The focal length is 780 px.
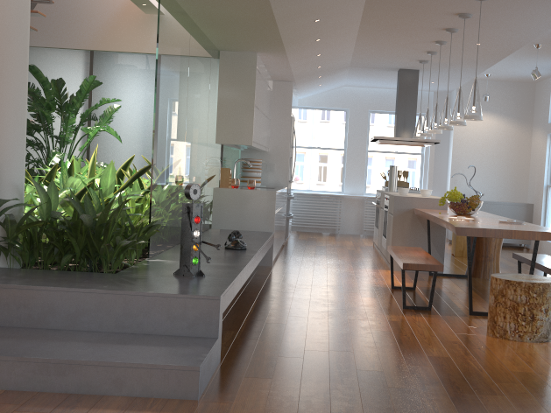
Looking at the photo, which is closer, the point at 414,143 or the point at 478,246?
the point at 478,246

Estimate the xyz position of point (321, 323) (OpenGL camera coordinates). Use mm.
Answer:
(322, -809, -5352)

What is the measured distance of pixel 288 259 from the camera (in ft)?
29.9

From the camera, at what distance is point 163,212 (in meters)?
5.89

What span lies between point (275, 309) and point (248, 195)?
2.72 metres

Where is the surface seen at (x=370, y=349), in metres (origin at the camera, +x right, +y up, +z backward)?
(0.57, -0.86, -4.61)

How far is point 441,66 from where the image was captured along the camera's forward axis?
10105mm

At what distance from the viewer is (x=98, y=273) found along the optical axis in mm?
4674

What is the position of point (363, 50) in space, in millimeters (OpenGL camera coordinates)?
(1058, 1867, -9263)

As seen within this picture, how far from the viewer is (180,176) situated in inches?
255

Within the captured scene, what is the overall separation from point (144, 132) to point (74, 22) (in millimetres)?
1442

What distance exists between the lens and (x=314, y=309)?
5886 millimetres

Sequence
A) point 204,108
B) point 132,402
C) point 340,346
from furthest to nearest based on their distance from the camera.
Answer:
point 204,108
point 340,346
point 132,402

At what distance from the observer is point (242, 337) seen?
4.80 m

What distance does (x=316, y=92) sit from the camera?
12.9 m

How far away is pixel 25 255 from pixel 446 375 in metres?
2.54

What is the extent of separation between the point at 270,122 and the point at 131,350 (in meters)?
7.26

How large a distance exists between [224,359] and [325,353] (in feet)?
1.97

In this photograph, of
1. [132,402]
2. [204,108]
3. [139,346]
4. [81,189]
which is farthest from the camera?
[204,108]

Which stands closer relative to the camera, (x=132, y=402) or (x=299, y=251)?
(x=132, y=402)

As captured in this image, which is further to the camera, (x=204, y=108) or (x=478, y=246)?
(x=478, y=246)

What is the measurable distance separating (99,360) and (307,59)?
243 inches

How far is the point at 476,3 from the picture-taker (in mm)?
6405
